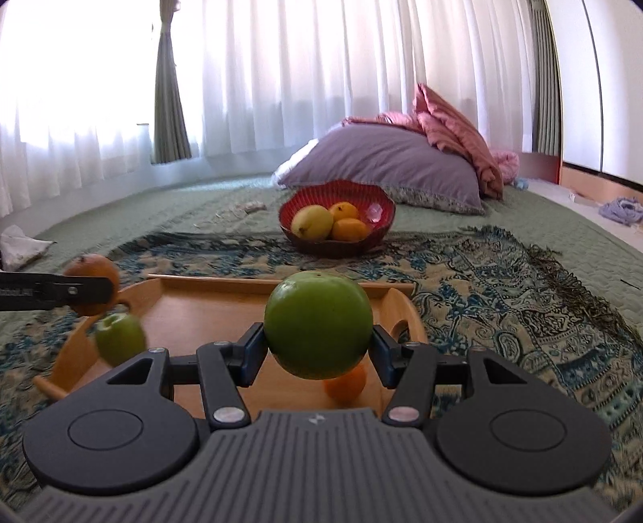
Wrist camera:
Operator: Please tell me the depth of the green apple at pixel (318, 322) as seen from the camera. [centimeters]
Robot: approximately 11.6 centimeters
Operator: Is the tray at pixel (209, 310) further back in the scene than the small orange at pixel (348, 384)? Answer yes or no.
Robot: yes
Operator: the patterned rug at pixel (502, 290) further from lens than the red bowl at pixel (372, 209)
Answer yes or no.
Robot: no
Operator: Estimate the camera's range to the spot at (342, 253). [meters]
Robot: approximately 0.492 meters
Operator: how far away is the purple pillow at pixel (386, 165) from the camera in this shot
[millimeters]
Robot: approximately 851 millimeters
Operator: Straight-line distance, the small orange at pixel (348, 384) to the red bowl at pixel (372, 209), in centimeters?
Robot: approximately 41.1 centimeters
